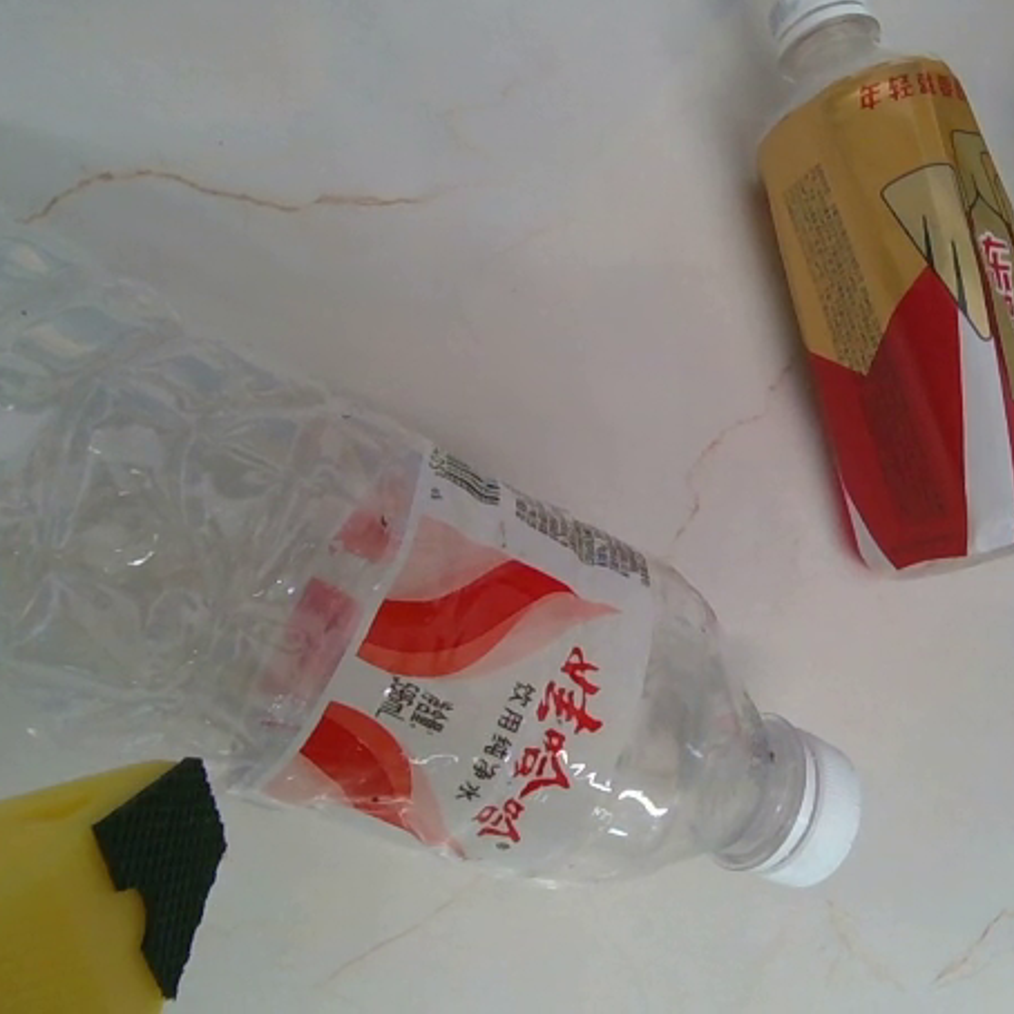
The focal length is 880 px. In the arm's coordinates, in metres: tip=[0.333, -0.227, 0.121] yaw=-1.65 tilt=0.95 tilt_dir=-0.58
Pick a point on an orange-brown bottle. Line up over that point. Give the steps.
Orange-brown bottle: pixel (957, 438)
Going straight down, the gripper lands at: (470, 801)
Error right in the image ≈ 0.132 m
Error up in the image ≈ 0.087 m
Image right, in the arm's axes = (cos(yaw), sin(yaw)) = (cos(-1.65), sin(-1.65)) = (-0.079, -0.997)
Image up, in the arm's axes = (-sin(yaw), cos(yaw)) = (0.997, -0.079)
Move = error right × image right + error up × image up = 0.132 × (-0.079, -0.997) + 0.087 × (0.997, -0.079) = (0.076, -0.138) m
Target = tip + move = (0.333, -0.227) + (0.076, -0.138) = (0.409, -0.365) m
Length of the move = √(0.076² + (-0.138)²) = 0.158 m
Lined up to begin with (within 0.02 m)? 0.158 ≥ 0.02, so no
